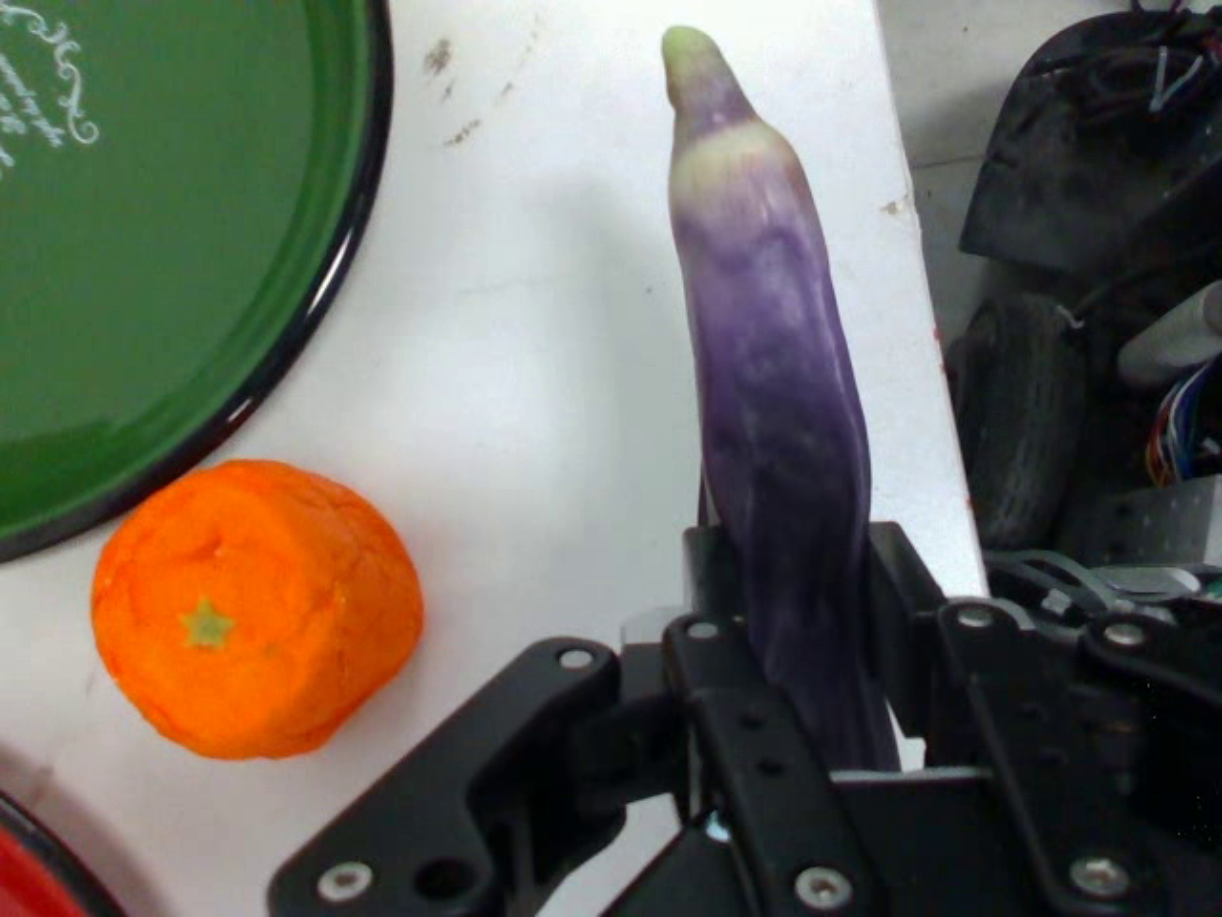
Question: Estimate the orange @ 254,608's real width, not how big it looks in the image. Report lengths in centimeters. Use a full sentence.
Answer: In reality, the orange @ 254,608 is 6.6 centimetres wide.

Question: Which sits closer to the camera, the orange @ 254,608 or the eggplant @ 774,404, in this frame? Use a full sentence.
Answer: Looking at the orange @ 254,608 and the eggplant @ 774,404, the camera sits closer to the eggplant.

